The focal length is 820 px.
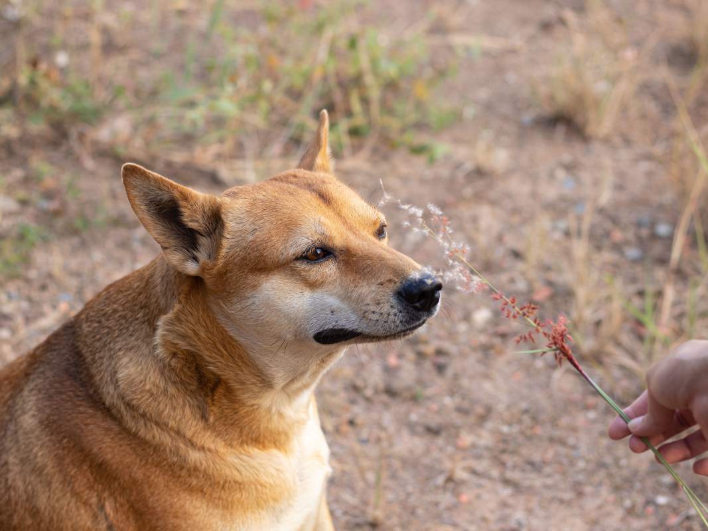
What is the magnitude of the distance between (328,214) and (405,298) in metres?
0.46

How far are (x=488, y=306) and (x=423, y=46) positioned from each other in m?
2.61

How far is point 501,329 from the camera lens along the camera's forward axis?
16.1ft

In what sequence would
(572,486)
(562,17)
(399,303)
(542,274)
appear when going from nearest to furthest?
(399,303), (572,486), (542,274), (562,17)

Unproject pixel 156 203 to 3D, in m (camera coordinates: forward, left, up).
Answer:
(2.77, 0.67, 0.21)

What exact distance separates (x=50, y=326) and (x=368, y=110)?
2950 millimetres

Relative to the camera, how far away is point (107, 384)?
292cm

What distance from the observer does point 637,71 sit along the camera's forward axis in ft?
22.8

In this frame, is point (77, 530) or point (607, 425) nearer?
point (77, 530)

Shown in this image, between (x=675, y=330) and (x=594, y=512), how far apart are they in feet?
4.51

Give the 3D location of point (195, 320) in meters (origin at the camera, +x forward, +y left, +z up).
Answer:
(2.84, 0.55, -0.19)

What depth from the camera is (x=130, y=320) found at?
9.78ft

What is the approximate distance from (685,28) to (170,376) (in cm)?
623

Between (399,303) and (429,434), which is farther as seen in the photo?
(429,434)

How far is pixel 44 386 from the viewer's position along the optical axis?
118 inches

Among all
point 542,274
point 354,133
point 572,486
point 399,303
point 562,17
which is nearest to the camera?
point 399,303

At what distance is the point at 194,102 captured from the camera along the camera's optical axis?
593 cm

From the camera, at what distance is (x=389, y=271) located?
2806 mm

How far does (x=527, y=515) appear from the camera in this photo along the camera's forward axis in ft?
12.9

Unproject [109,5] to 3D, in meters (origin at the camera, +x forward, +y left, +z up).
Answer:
(6.88, 2.06, 2.19)

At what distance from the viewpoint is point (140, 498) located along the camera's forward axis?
2.81 meters

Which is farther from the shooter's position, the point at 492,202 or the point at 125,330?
the point at 492,202

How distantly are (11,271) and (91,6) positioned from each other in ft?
8.91
